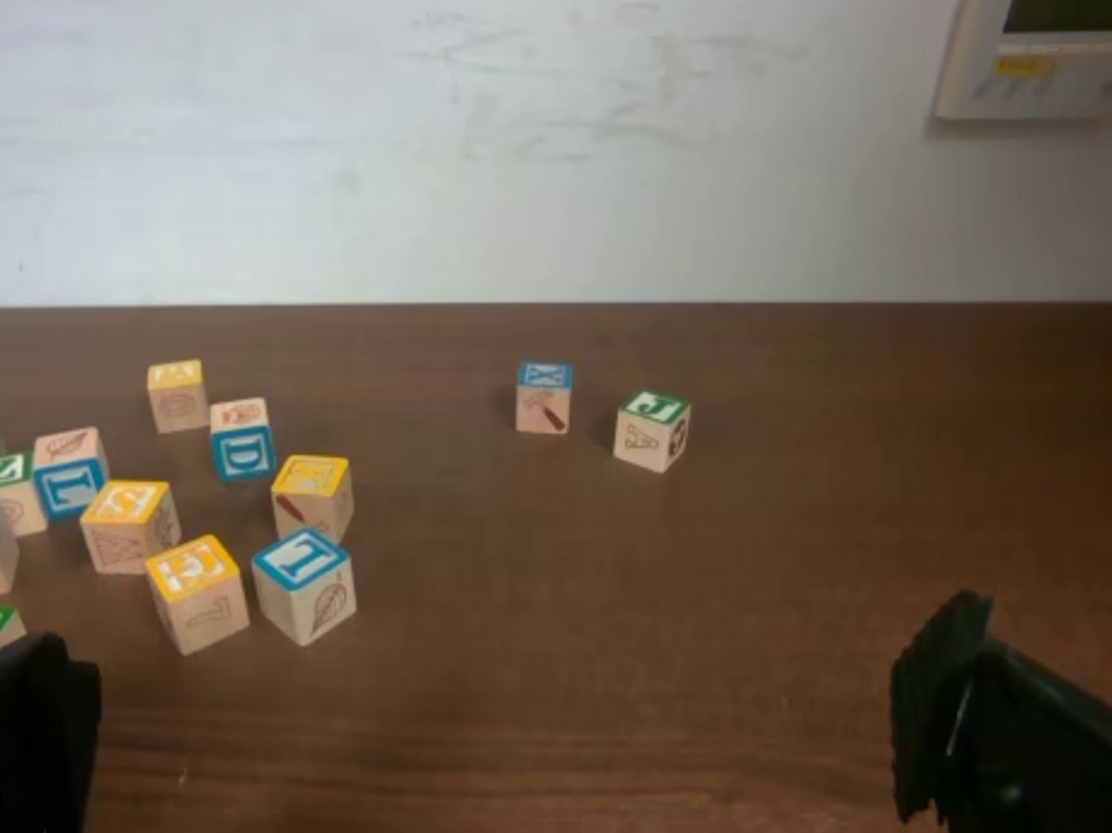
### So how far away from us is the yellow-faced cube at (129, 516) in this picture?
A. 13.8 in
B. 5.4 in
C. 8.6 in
A.

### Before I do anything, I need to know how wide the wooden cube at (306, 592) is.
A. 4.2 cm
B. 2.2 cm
A.

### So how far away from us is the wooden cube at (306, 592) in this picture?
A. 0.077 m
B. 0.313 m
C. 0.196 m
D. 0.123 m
B.

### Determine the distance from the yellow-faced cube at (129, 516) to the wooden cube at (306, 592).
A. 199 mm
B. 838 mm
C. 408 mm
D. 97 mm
D.

